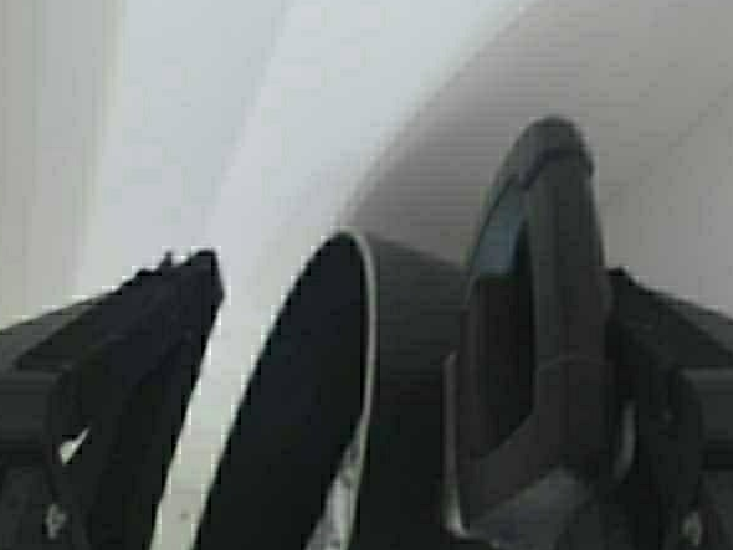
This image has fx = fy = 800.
Guess how far point (x=319, y=401) is from the lens.
(a) 34.9 cm (b) 24.2 cm
(a)

Can you tell if point (x=210, y=536) is closer to the camera than point (x=580, y=277)?
(a) Yes (b) No
(b)

How far is point (x=508, y=183) from where the picture was taken?
(a) 3.7 cm (b) 16.1 cm (c) 33.7 cm (d) 7.7 cm
(b)

What's the z-distance of point (x=524, y=296) from the camera?
(a) 27.8 cm (b) 17.0 cm
(b)

Which is nearest the camera out of point (x=574, y=363) and point (x=307, y=410)?
(a) point (x=574, y=363) (b) point (x=307, y=410)
(a)

Let me check the distance from point (x=319, y=401) to point (x=574, y=363).
(a) 24.0 cm (b) 35.9 cm
(a)

Please determine how far apart point (x=580, y=277) and point (x=524, y=296) are.
(a) 2.1 cm (b) 1.0 cm (c) 4.3 cm
(c)

